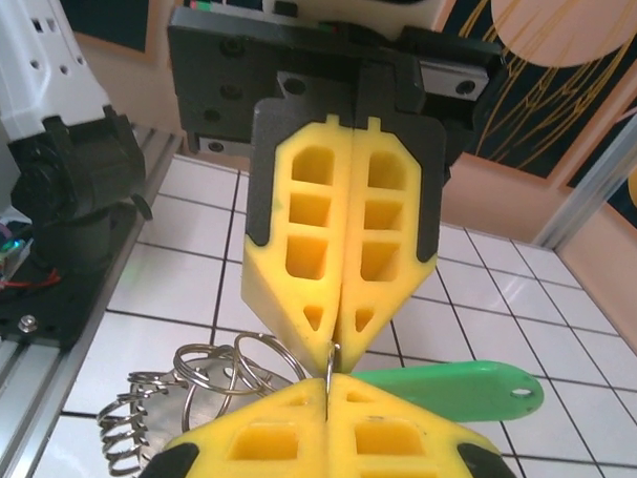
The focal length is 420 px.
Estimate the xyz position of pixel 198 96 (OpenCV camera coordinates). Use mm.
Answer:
(-37, -45, 130)

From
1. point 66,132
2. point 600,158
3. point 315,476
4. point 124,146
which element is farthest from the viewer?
point 600,158

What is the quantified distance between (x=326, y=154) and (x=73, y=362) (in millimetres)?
316

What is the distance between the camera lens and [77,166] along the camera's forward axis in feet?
0.995

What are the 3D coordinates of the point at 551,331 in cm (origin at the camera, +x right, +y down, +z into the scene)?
(32.6, 12.9, 57.3)

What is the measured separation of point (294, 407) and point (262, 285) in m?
0.037

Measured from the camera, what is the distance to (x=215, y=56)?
0.117 m

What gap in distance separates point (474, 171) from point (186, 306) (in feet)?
1.819

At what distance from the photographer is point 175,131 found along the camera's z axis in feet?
2.162

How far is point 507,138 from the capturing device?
702 mm

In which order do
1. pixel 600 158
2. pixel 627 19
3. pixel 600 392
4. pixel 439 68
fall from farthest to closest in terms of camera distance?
pixel 600 158
pixel 627 19
pixel 600 392
pixel 439 68

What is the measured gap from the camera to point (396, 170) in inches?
4.55

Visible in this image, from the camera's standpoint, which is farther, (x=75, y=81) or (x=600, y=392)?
(x=600, y=392)

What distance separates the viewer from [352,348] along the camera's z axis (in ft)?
0.339

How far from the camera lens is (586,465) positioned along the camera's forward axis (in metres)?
0.409

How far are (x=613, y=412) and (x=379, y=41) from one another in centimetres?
55.4

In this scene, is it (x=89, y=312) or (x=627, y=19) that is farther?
(x=627, y=19)

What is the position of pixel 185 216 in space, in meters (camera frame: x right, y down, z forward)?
(-0.164, -0.027, 0.510)

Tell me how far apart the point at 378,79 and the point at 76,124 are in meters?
0.277

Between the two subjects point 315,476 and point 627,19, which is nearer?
point 315,476

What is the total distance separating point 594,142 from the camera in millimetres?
717

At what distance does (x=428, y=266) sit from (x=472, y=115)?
6.8 cm

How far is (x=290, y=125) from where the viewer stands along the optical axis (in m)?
0.109
